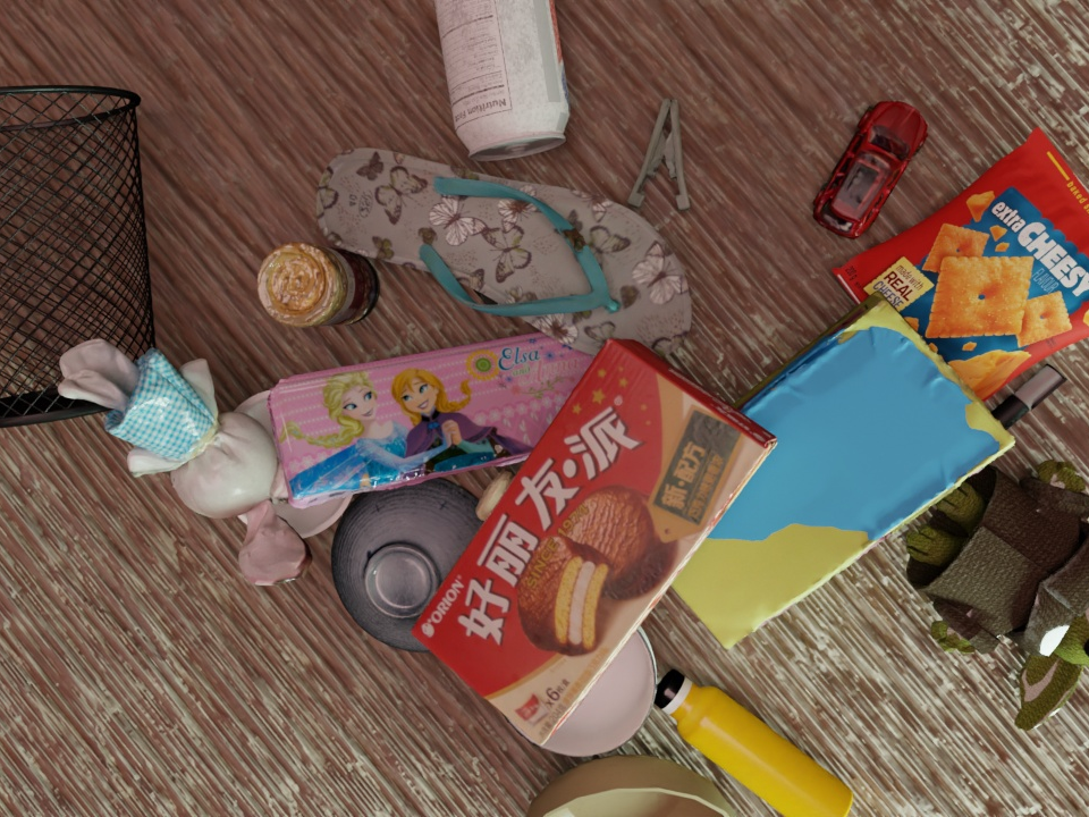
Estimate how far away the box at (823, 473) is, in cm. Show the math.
Endpoints: (672, 591), (951, 370)
Actual size ≈ 23.0 cm
Apparent size = √((951 - 672)² + (591 - 370)²) = 356 px
Focal length ≈ 1040 px
Depth = focal length × actual size / apparent size = 1040 × 23.0 / 356 = 67.2 cm
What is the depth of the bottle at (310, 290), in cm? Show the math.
Endpoints: (256, 283), (379, 283)
Actual size ≈ 8.5 cm
Apparent size = 379 - 256 = 123 px
Depth = focal length × actual size / apparent size = 1040 × 8.5 / 123 = 71.9 cm
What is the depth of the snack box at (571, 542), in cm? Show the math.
Endpoints: (696, 386), (471, 687)
Actual size ≈ 23.5 cm
Apparent size = √((696 - 471)² + (687 - 386)²) = 376 px
Depth = focal length × actual size / apparent size = 1040 × 23.5 / 376 = 65.0 cm
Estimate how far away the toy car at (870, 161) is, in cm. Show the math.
Endpoints: (908, 104), (829, 230)
Actual size ≈ 9.7 cm
Apparent size = √((908 - 829)² + (230 - 104)²) = 149 px
Depth = focal length × actual size / apparent size = 1040 × 9.7 / 149 = 67.7 cm
